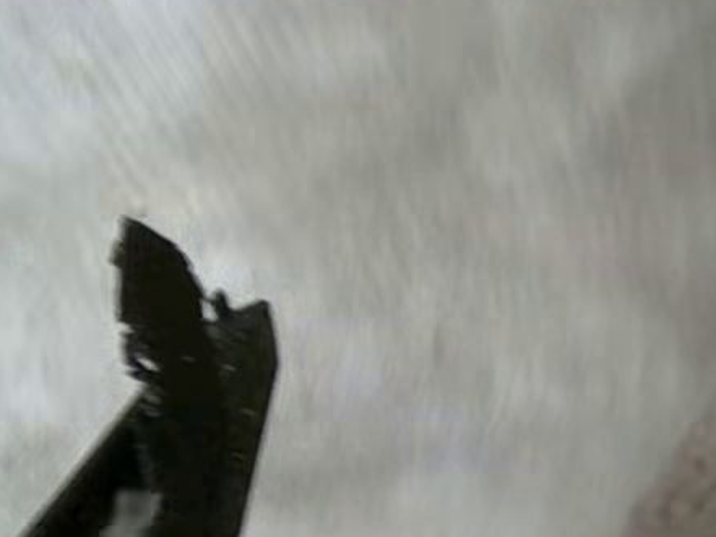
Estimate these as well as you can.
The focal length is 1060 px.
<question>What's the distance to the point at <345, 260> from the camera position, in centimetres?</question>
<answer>34.4cm</answer>
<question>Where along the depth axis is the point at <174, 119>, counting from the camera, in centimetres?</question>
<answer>32.7cm</answer>
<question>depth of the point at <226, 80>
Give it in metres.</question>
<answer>0.317m</answer>
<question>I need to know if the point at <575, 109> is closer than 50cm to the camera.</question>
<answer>yes</answer>
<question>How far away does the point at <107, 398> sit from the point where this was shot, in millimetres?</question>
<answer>401mm</answer>
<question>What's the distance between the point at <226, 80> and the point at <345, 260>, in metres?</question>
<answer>0.066m</answer>
